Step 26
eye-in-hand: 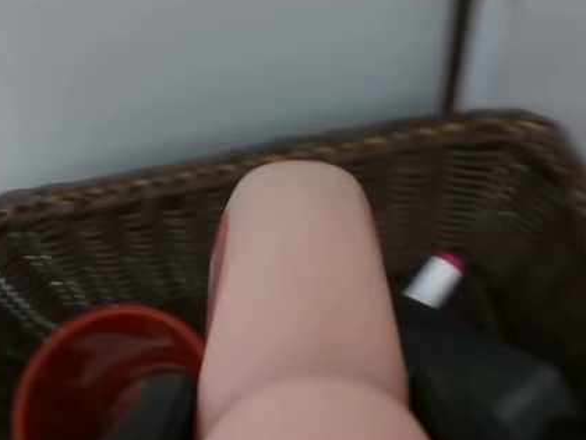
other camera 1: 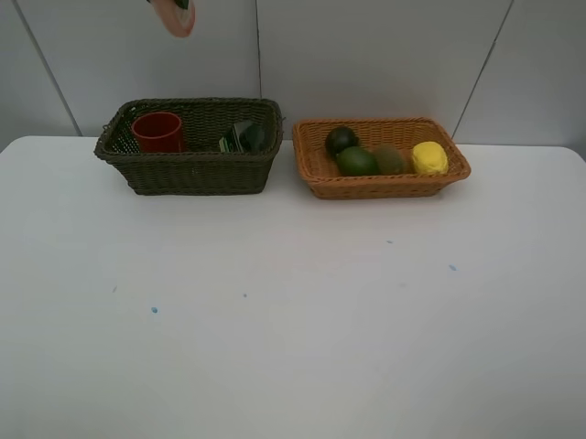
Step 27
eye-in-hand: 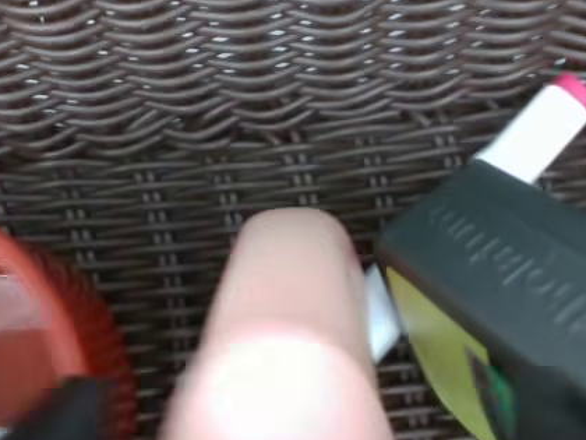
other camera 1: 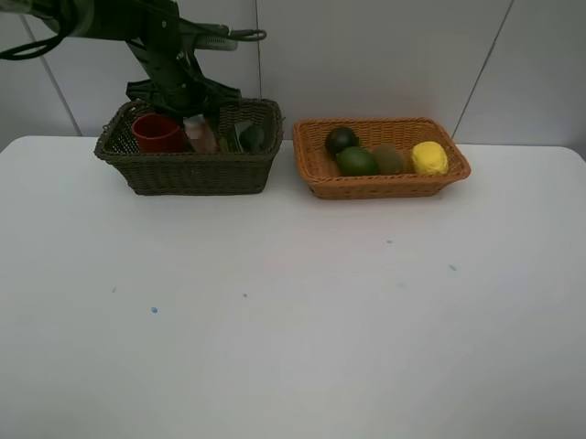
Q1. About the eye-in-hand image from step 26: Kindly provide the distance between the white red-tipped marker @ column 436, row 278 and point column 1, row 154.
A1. Roughly 23.9 cm.

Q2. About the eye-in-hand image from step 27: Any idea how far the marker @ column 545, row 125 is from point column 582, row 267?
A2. Roughly 7.0 cm.

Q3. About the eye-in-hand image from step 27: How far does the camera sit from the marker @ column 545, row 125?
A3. Roughly 21.9 cm.

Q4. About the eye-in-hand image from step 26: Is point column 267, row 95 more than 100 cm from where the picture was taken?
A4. No.

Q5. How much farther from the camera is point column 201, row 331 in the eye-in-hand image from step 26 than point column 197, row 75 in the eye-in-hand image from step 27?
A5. 23.1 cm.

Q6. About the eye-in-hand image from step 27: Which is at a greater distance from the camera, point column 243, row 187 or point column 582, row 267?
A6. Point column 243, row 187.

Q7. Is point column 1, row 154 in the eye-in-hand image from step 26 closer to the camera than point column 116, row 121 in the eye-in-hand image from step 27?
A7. No.

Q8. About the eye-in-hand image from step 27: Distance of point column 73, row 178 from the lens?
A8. Roughly 23.8 cm.

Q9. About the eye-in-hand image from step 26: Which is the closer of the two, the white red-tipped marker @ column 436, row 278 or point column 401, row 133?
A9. Point column 401, row 133.

